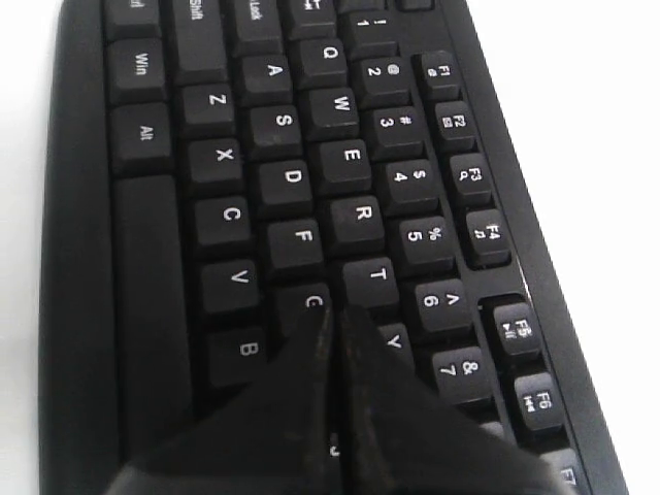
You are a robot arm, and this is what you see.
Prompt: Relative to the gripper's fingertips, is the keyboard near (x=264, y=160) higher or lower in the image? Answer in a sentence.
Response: In the image, the keyboard near (x=264, y=160) appears higher than the gripper's fingertips.

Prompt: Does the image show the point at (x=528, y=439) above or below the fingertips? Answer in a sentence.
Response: In the image, the point at (x=528, y=439) is below the fingertips.

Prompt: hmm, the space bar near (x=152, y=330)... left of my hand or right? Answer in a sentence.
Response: The lateral correction needed for the space bar near (x=152, y=330) is to the left.

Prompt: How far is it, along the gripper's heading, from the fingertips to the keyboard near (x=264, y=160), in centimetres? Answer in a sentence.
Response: The gripper's remaining advance to be level with the keyboard near (x=264, y=160) is 4.9 cm.

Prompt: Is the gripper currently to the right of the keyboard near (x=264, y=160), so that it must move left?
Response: Yes.

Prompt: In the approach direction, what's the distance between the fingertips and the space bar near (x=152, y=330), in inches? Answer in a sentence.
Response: The fingertips would draw even with the space bar near (x=152, y=330) after a forward move of 0.5 in.

